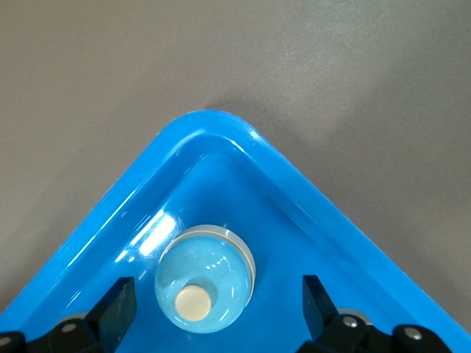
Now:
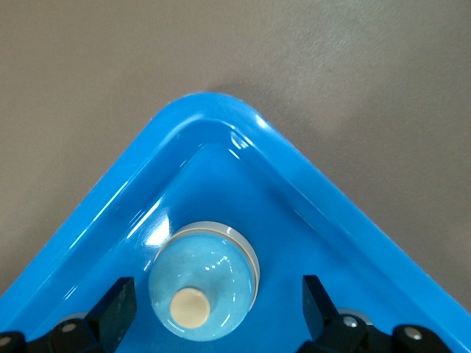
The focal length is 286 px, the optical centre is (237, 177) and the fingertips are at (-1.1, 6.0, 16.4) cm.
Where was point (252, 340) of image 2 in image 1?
[249, 333]
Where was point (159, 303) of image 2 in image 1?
[164, 299]
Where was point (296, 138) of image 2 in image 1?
[288, 150]
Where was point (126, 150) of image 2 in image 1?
[135, 161]
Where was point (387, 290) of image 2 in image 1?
[372, 288]
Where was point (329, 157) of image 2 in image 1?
[319, 167]
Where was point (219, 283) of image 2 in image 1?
[219, 280]
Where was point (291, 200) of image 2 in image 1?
[284, 206]
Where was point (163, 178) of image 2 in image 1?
[168, 185]
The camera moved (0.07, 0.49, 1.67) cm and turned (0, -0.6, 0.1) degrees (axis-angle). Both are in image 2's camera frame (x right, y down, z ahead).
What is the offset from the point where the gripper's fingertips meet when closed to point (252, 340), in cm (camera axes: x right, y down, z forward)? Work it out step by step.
In image 1: (249, 333)
Lens distortion: small
Corrected for the turn = (249, 333) rotated by (0, 0.6, -0.1) degrees = (252, 333)
Parallax in y = 333 − 340 = -7 px, too small to triangulate
Estimated depth ≈ 18.4 cm
Right of the camera = (x − centre x) × depth / focal length = (252 − 237) × 18.4 / 286 = 1.0 cm
Down from the camera = (y − centre y) × depth / focal length = (340 − 177) × 18.4 / 286 = 10.5 cm
Offset = (right, down, depth) − fingertips = (1.0, 10.5, 18.4) − (-1.1, 6.0, 16.4) = (2.1, 4.5, 2.0) cm
Between the fingers? no
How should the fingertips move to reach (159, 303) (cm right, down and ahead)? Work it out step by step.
In image 1: (164, 299)
Lens distortion: small
Corrected for the turn = (164, 299) rotated by (0, 0.6, -0.1) degrees = (167, 299)
Parallax in x = 167 − 159 = 8 px, too small to triangulate
Estimated depth ≈ 14.5 cm
Right of the camera = (x − centre x) × depth / focal length = (159 − 237) × 14.5 / 286 = -4.0 cm
Down from the camera = (y − centre y) × depth / focal length = (303 − 177) × 14.5 / 286 = 6.4 cm
Offset = (right, down, depth) − fingertips = (-4.0, 6.4, 14.5) − (-1.1, 6.0, 16.4) = (-2.9, 0.4, -1.9) cm
Between the fingers? maybe
